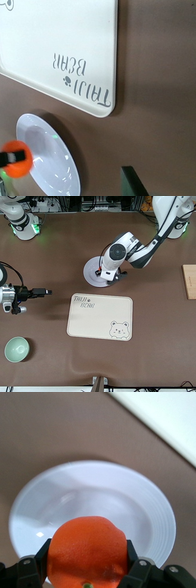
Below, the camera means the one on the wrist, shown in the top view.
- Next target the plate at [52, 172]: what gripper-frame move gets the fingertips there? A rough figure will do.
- 0.03 m left, then 0.19 m down, then 0.36 m forward.
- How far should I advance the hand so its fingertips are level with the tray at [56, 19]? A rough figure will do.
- 0.24 m.
